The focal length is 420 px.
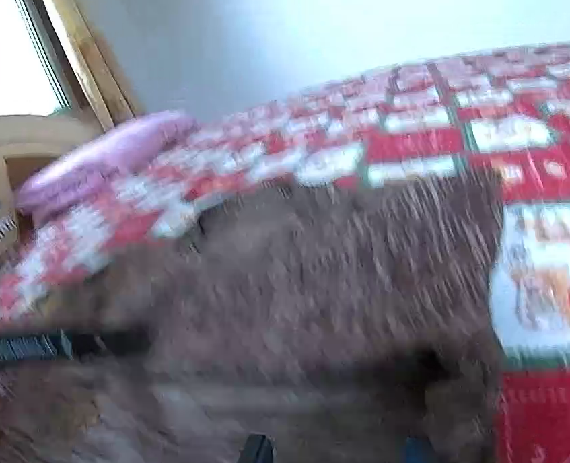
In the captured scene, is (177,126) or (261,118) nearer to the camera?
(261,118)

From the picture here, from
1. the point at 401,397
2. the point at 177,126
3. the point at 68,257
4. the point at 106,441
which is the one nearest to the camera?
the point at 401,397

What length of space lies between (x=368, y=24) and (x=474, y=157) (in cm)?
183.1

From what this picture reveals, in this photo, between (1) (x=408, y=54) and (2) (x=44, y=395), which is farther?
(1) (x=408, y=54)

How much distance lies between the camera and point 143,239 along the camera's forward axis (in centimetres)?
50.2

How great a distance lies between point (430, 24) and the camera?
5.885 feet

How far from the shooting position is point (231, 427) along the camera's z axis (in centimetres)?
16.2

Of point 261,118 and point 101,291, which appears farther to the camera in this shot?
point 261,118

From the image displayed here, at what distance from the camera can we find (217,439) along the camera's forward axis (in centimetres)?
16.0

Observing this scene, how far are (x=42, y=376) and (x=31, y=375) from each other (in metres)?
0.022

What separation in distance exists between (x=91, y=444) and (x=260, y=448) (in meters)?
0.155

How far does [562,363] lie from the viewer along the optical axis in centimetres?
13.0

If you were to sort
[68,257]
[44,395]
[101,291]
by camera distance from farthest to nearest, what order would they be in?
[68,257] → [101,291] → [44,395]

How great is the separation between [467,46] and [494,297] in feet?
6.695

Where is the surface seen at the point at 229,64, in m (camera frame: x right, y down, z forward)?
(-0.304, -0.903, 2.070)

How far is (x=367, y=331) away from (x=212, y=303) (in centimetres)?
11.4

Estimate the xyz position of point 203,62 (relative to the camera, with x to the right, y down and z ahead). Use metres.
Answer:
(-0.446, -0.927, 2.081)

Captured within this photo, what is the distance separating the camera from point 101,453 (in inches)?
7.22

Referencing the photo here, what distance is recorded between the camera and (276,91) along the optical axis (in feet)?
6.876

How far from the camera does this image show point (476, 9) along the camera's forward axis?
1696 mm

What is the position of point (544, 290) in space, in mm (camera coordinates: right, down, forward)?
(124, 22, 170)

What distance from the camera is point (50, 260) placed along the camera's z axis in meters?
0.682

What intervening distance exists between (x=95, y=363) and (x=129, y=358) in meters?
0.042
